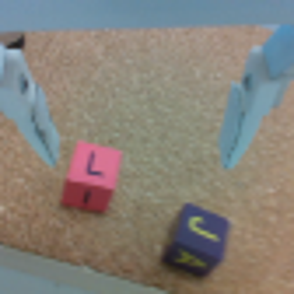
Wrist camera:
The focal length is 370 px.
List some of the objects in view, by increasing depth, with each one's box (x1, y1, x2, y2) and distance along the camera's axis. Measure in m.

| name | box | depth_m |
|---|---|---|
| purple letter cube | [164, 203, 228, 276] | 0.248 |
| pink letter cube | [63, 140, 122, 210] | 0.259 |

